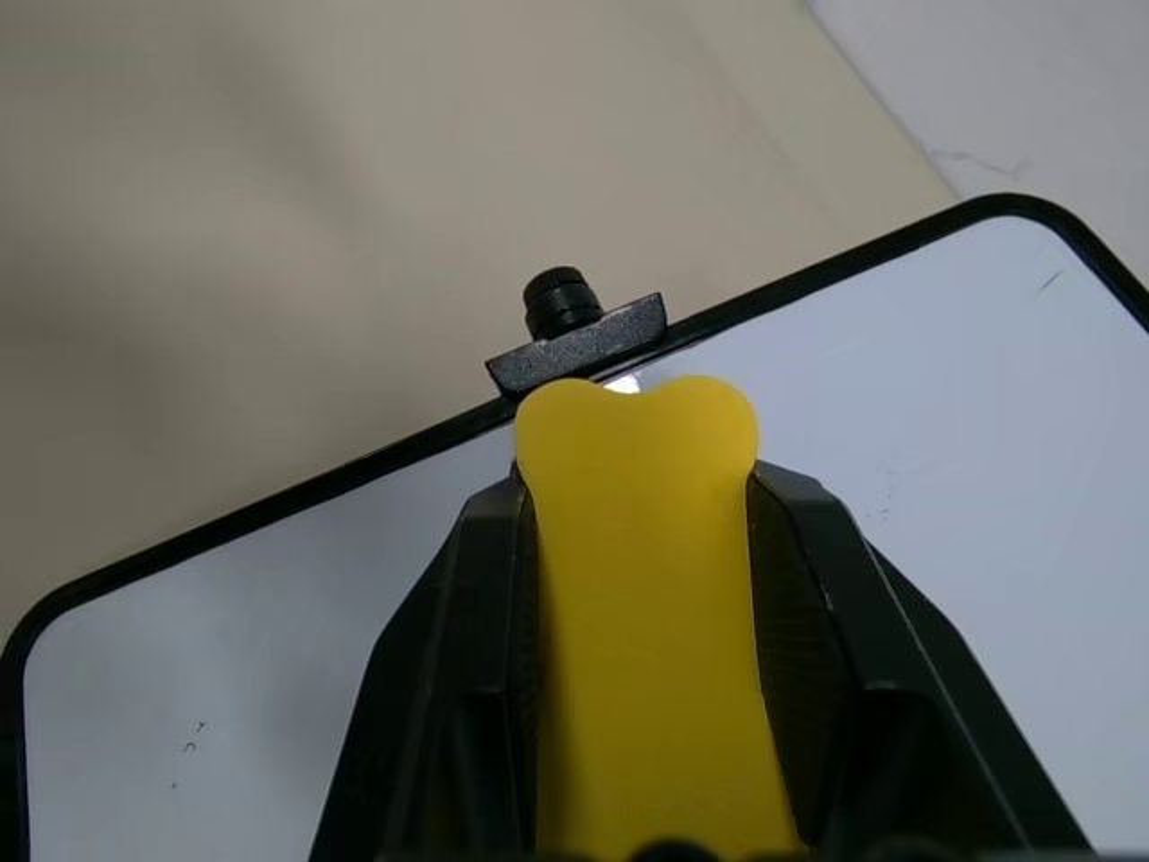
Prompt: Set the gripper width for the small black knob: how wide is it (m)? Return JSON.
Response: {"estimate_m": 0.012}

Prompt: From this vantage point, how far off is the yellow eraser (m)? Return JSON.
Response: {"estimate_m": 0.089}

Prompt: What is the distance between the camera and the small black knob (m)? Return JSON.
Response: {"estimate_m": 0.120}

Prompt: please estimate depth for the whiteboard
I need it in m. Return JSON.
Response: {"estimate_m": 0.110}

